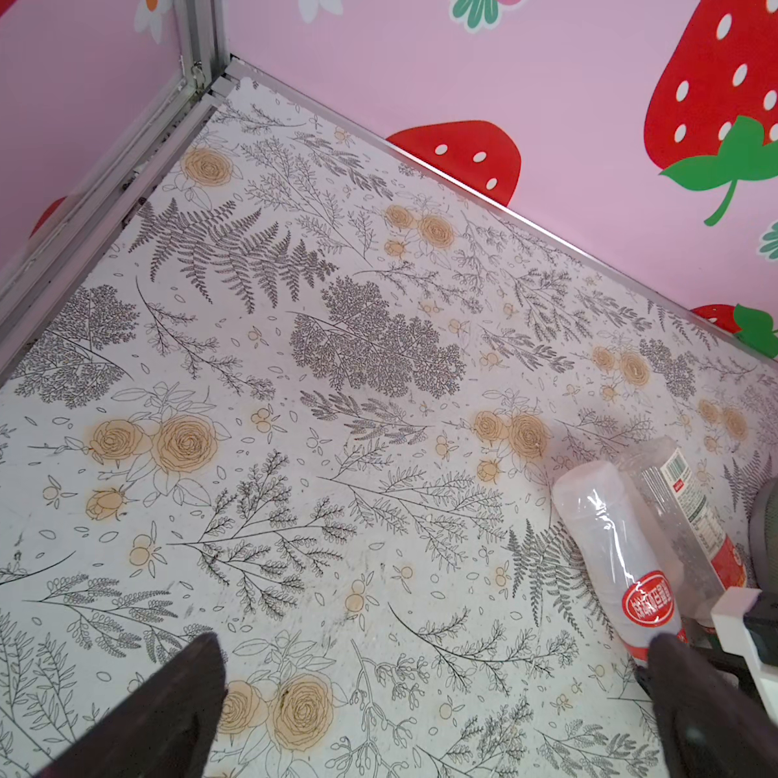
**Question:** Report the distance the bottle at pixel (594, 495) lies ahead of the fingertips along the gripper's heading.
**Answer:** 21.2 cm

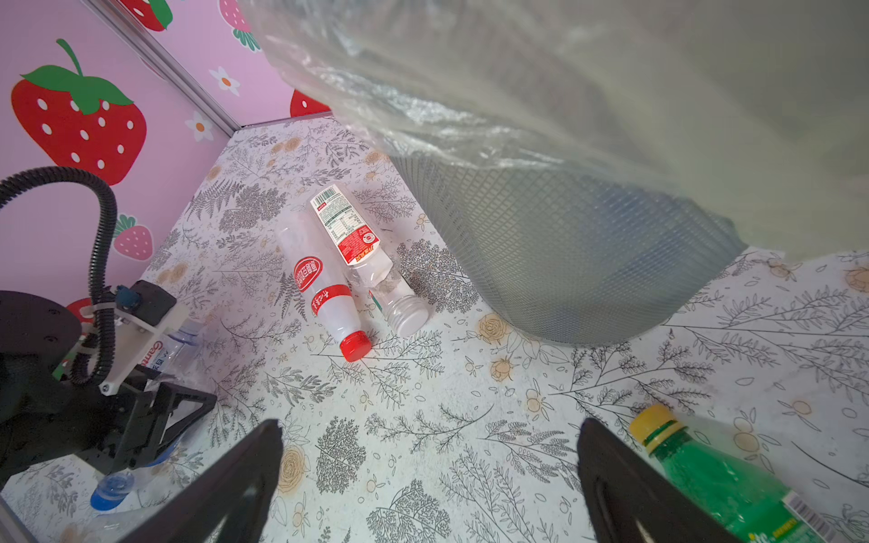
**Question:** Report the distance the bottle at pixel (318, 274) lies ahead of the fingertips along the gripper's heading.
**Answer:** 24.9 cm

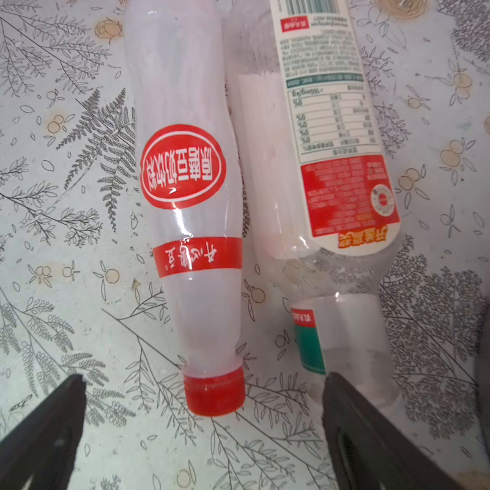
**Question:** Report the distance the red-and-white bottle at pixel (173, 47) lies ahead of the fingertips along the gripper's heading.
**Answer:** 10.0 cm

